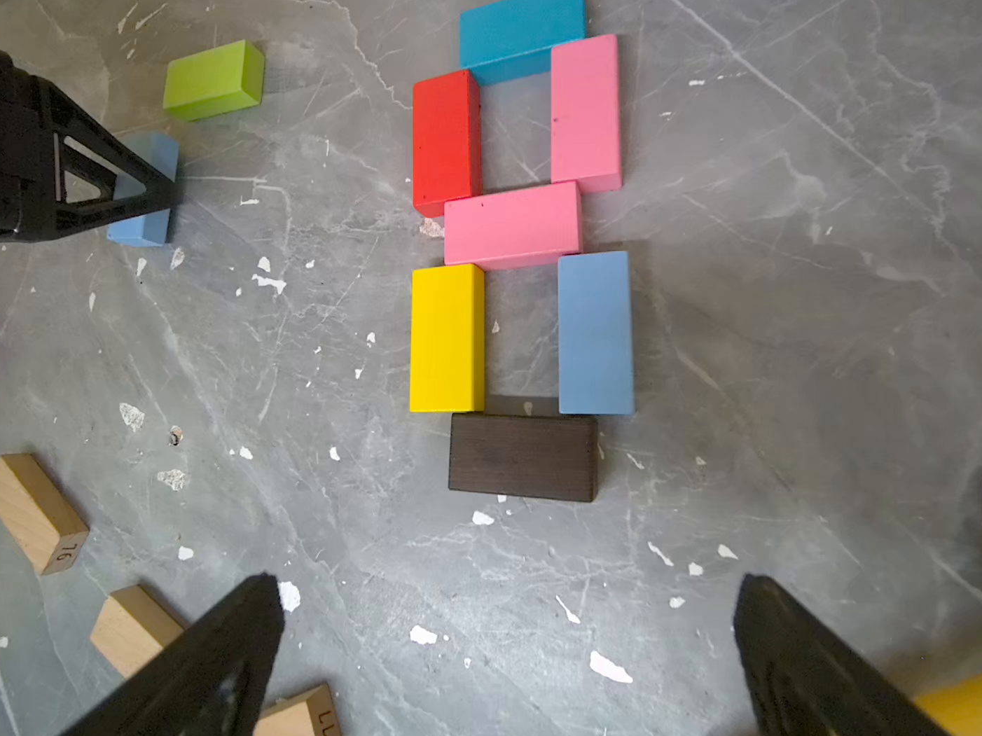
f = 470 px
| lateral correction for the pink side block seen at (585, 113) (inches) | 1.4 to the right |
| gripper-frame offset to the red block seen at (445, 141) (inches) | 1.0 to the left, 2.5 up, 6.7 forward |
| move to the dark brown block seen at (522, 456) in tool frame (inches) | 0.3 to the right, 1.5 down, 3.3 forward |
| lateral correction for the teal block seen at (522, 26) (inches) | 0.4 to the right |
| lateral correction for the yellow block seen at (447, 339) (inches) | 0.9 to the left |
